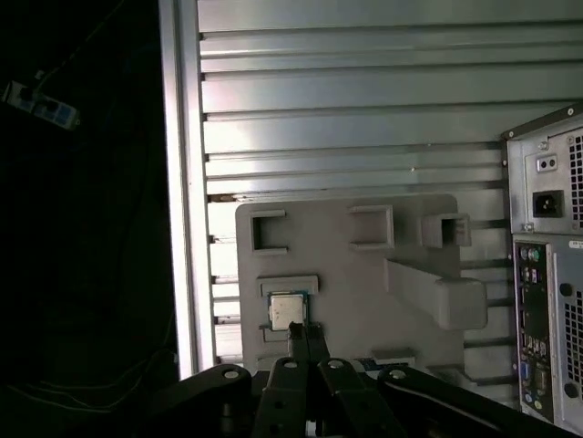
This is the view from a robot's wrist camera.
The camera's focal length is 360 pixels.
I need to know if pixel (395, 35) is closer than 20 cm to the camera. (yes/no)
no

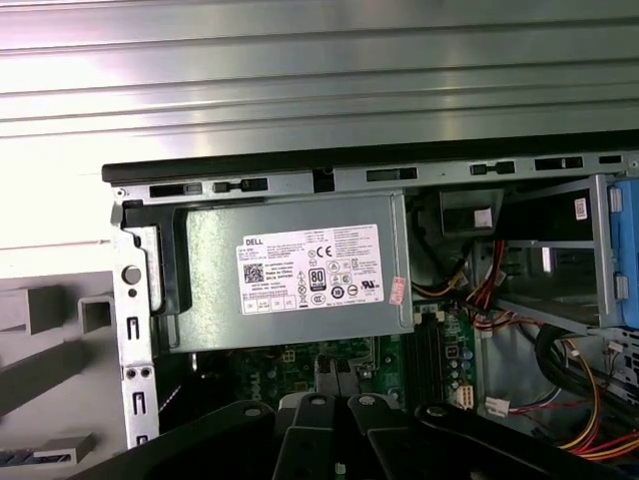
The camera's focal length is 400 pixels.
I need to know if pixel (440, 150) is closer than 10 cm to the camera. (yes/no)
no

